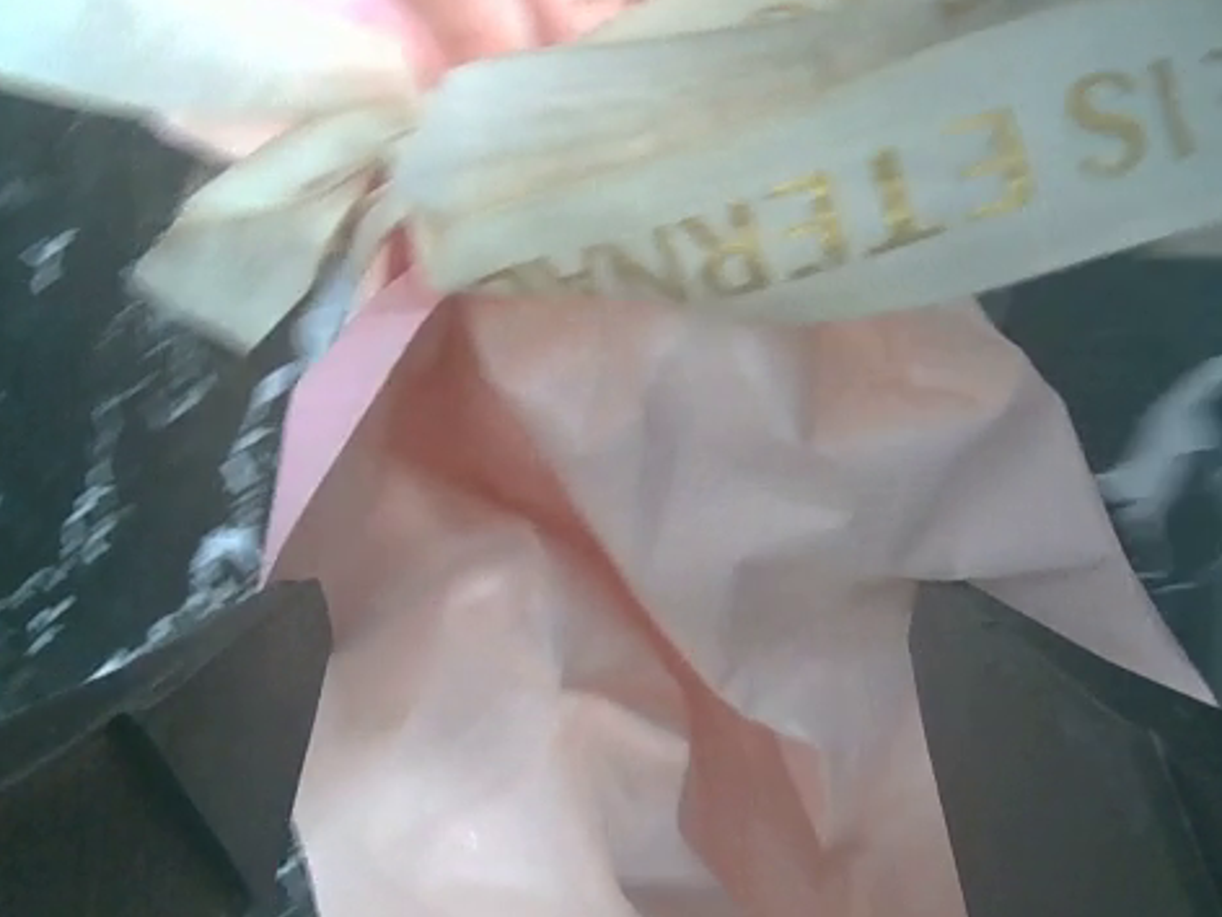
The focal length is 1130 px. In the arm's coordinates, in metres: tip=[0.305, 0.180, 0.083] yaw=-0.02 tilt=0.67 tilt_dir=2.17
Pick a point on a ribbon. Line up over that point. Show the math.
Ribbon: pixel (969, 94)
Where the gripper would land: (624, 593)
Gap right in the picture ≈ 0.037 m
Gap up in the picture ≈ 0.064 m
Picture right, in the arm's axes = (cos(yaw), sin(yaw)) = (cos(-0.02), sin(-0.02)) = (1.000, -0.020)
Picture up, in the arm's axes = (-sin(yaw), cos(yaw)) = (0.020, 1.000)
Move = gap right × picture right + gap up × picture up = 0.037 × (1.000, -0.020) + 0.064 × (0.020, 1.000) = (0.038, 0.063) m
Goal = tip + move = (0.305, 0.180) + (0.038, 0.063) = (0.343, 0.243) m
Distance to move = √(0.038² + 0.063²) = 0.074 m
Lined up before moving (within 0.02 m)? 0.074 ≥ 0.02, so no
